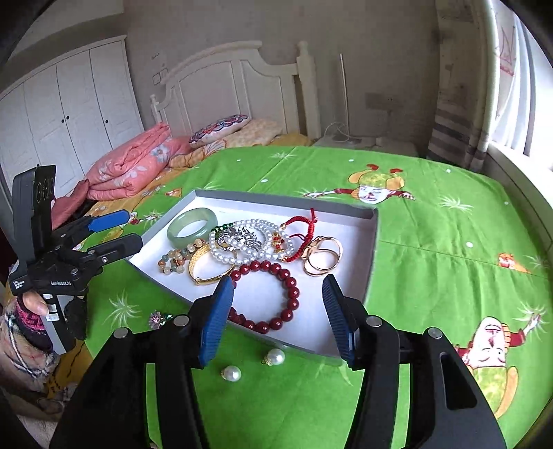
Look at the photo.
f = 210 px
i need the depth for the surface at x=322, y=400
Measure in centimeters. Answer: Around 11.5cm.
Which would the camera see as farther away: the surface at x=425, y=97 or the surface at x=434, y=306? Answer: The surface at x=425, y=97.
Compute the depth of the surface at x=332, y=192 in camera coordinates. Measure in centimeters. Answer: Around 32.2cm.
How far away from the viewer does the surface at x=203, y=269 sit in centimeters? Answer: Around 23.5cm.
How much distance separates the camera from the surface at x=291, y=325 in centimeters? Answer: Around 17.0cm.
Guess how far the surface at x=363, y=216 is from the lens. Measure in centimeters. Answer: Around 23.4cm.
